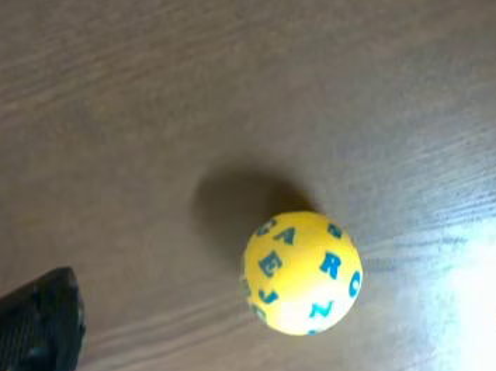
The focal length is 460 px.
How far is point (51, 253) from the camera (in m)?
0.274
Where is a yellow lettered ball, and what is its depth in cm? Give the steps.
Pixel: (301, 276)
Edge pixels: (257, 229), (343, 315)
Span in the image = sqrt((343 - 257)^2 + (315 - 229)^2) = 122 px
Physical span: about 6.2 cm
Distance from the camera = focal length * physical span / span in the image = 460 * 6.2 / 122 = 23.4 cm
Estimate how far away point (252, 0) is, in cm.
26.3
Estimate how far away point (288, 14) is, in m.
0.266
